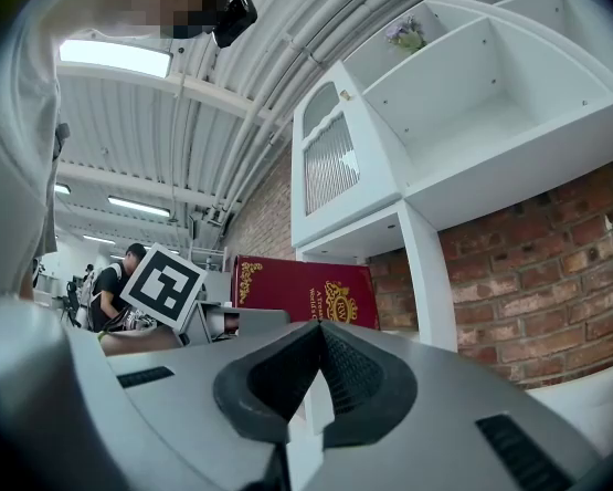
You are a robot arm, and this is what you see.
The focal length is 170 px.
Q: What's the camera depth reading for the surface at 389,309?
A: Somewhere near 504 mm.
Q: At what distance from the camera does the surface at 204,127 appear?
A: It's 1589 mm away.
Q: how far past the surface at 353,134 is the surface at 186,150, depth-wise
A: The surface at 186,150 is 1560 mm farther back.
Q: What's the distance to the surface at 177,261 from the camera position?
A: The camera is 143 mm from the surface at 177,261.
